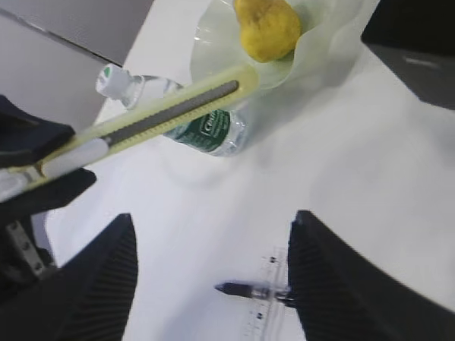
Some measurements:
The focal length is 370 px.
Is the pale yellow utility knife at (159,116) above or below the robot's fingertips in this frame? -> Above.
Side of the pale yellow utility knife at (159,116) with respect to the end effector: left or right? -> Left.
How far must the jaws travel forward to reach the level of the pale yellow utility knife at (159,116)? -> ~65 millimeters.
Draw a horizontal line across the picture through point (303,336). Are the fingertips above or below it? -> Above.
